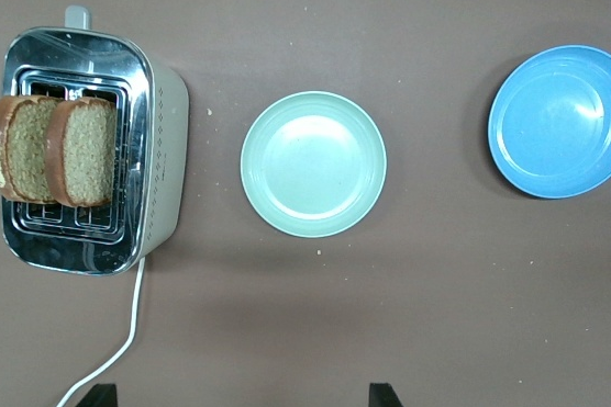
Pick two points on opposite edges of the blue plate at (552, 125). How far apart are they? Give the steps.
Real size ~ 19.7 cm
Opposite edges: (553, 48), (553, 198)
Size in pixels = 198 - 48 = 150 px
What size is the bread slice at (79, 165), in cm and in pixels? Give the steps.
Real size ~ 10.2 cm
Opposite edges: (78, 206), (82, 98)
Size in pixels = sqrt((82 - 78)**2 + (206 - 98)**2) = 108 px
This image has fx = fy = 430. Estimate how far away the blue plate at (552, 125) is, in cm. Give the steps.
Distance = focal length * real size / size in pixels = 430 * 19.7 / 150 = 56.5 cm
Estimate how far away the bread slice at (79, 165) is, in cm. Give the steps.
Distance = focal length * real size / size in pixels = 430 * 10.2 / 108 = 40.6 cm
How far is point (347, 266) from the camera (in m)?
0.632
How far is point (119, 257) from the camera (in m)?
0.453
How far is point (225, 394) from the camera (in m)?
0.679
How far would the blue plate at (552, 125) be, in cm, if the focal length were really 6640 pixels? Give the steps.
Distance = focal length * real size / size in pixels = 6640 * 19.7 / 150 = 872.1 cm
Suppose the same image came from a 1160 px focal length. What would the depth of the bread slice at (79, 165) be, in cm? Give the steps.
Distance = focal length * real size / size in pixels = 1160 * 10.2 / 108 = 109.6 cm
